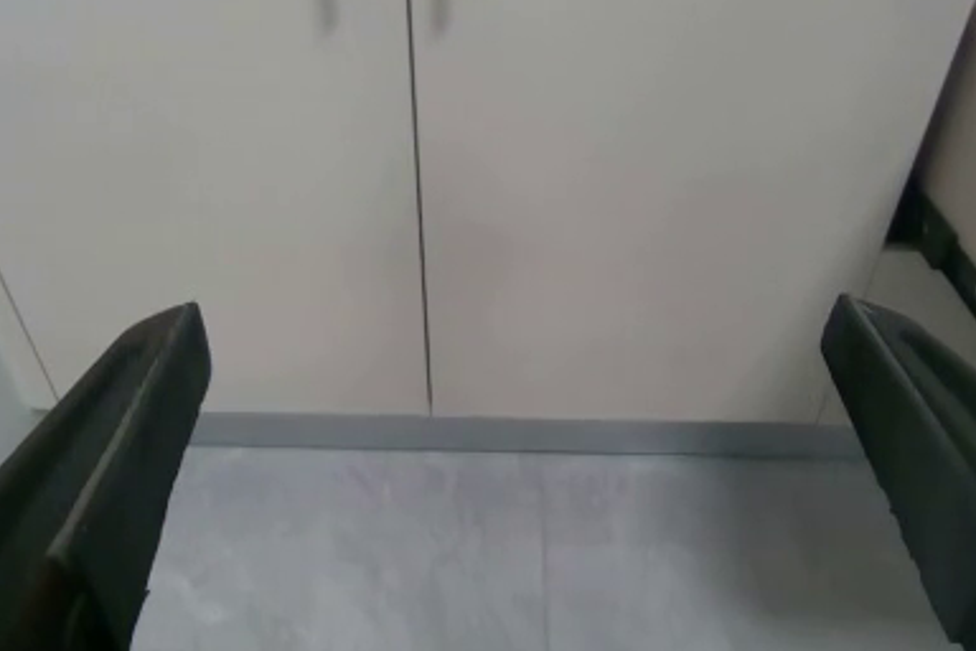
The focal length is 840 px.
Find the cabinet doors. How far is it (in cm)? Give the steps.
Position in the image: (669, 128)
Endpoints: (420, 158), (911, 158)
Size in pixels = 911 - 420 = 491 px
Physical size ≈ 36.8 cm
Depth = focal length * physical size / size in pixels = 840 * 36.8 / 491 = 63.0 cm
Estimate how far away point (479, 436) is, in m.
0.926
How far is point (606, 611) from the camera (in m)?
0.797
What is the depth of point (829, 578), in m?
0.815
